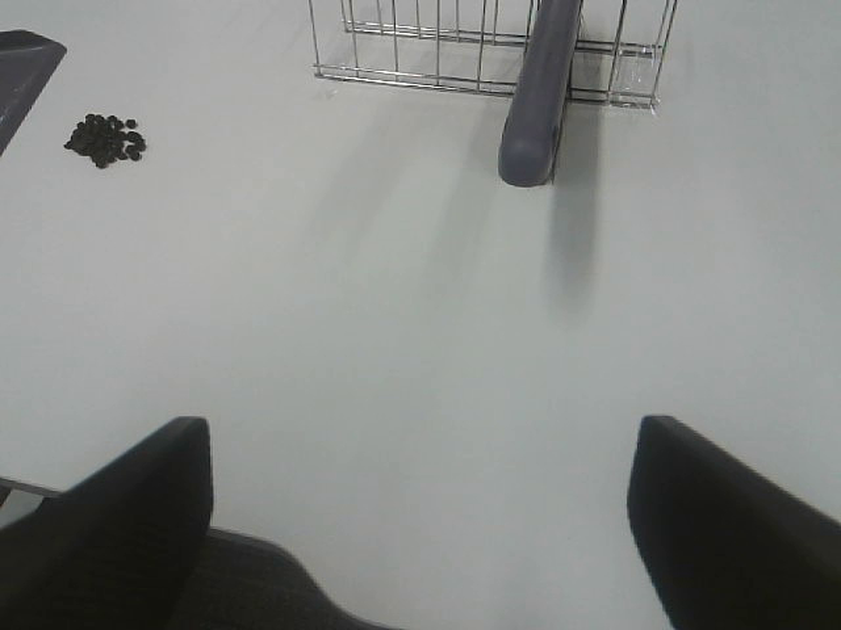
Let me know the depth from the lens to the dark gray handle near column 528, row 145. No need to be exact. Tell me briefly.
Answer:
About 32 cm.
